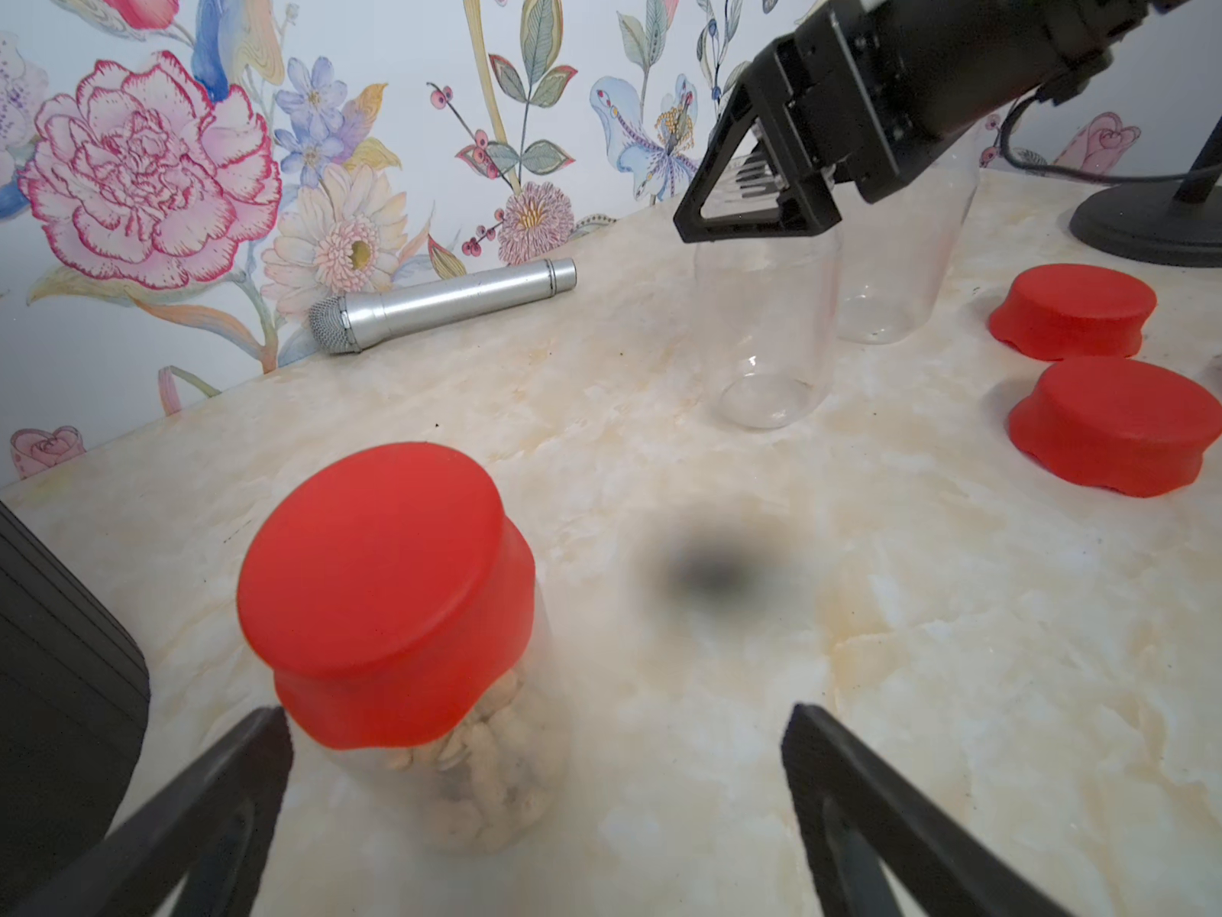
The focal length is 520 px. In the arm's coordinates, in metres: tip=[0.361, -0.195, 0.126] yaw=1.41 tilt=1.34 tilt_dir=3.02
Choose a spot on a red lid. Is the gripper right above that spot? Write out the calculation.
Red lid: pixel (385, 600)
Spot straight below the gripper: (590, 894)
Offset right in the picture ≈ -0.033 m
Offset up in the picture ≈ 0.024 m
Picture right, in the arm's axes = (cos(yaw), sin(yaw)) = (cos(1.41), sin(1.41)) = (0.160, 0.987)
Picture up, in the arm's axes = (-sin(yaw), cos(yaw)) = (-0.987, 0.160)
Move = offset right × picture right + offset up × picture up = -0.033 × (0.160, 0.987) + 0.024 × (-0.987, 0.160) = (-0.029, -0.029) m
Target = tip + move = (0.361, -0.195) + (-0.029, -0.029) = (0.332, -0.224) m
Distance to move = √((-0.029)² + (-0.029)²) = 0.041 m
Lined up (within 0.02 m)? 0.041 ≥ 0.02, so no
